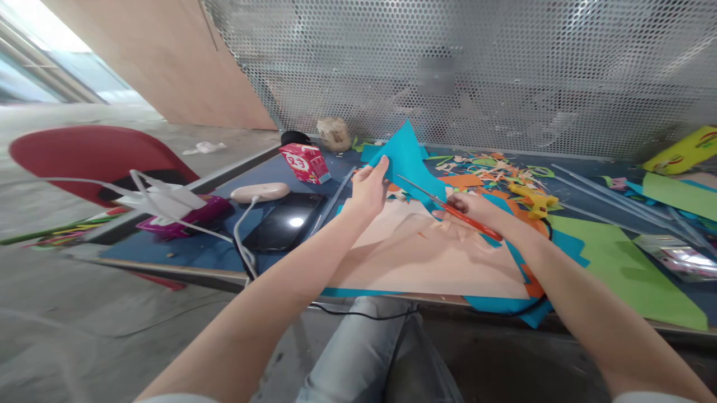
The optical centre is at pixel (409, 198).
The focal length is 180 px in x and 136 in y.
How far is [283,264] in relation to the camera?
20.5cm

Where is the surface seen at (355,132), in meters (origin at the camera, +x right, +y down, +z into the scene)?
(-0.185, -0.301, 0.605)

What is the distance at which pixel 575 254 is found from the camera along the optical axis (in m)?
0.30

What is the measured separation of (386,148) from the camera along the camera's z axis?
0.842 ft

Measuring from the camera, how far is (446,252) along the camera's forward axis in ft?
0.92

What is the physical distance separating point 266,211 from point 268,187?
0.232 ft

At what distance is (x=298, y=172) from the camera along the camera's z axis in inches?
16.15

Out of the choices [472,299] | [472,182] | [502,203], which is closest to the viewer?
[472,299]

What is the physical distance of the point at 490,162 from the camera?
540mm

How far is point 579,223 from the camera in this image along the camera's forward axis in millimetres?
357

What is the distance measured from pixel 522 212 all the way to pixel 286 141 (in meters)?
0.67

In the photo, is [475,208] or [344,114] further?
[344,114]

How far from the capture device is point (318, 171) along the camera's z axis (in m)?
0.41

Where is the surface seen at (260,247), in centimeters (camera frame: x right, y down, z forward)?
(-23.3, 9.9, 27.6)

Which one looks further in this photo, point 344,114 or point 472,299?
point 344,114

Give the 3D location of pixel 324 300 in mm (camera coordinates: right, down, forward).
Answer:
(-437, 682, 908)

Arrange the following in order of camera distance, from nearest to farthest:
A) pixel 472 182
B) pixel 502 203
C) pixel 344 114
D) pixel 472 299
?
pixel 472 299, pixel 502 203, pixel 472 182, pixel 344 114

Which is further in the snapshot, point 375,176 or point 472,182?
point 472,182

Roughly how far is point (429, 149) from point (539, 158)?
1.253 ft

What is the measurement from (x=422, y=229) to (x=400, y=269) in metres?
0.09

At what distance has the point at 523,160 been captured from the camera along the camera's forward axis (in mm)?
592

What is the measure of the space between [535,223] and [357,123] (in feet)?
2.06

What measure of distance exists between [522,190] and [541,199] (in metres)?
0.05
